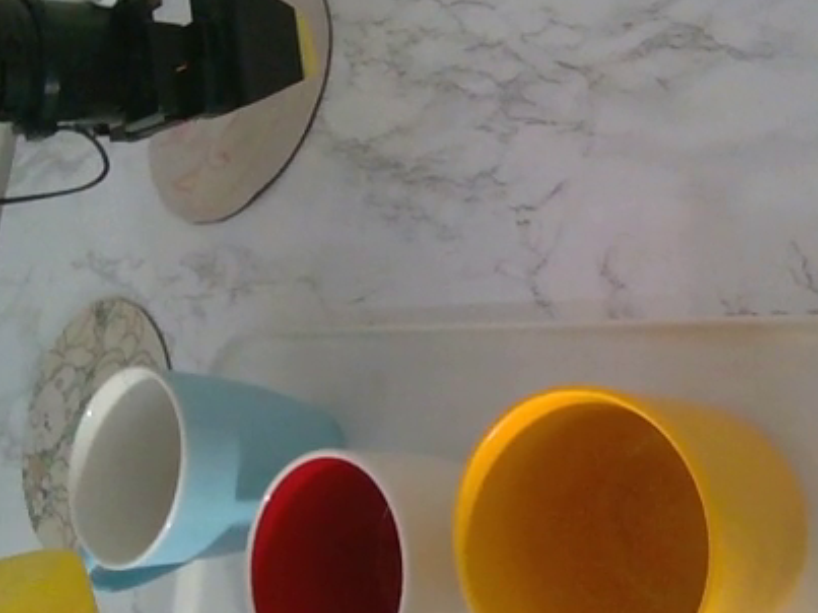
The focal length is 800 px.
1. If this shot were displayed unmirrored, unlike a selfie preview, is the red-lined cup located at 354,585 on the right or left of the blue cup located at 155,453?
right
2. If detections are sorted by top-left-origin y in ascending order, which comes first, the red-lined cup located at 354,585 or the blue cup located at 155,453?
the blue cup
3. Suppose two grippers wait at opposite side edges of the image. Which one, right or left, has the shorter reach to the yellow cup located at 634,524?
right
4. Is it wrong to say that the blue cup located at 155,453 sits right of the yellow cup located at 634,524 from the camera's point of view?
yes
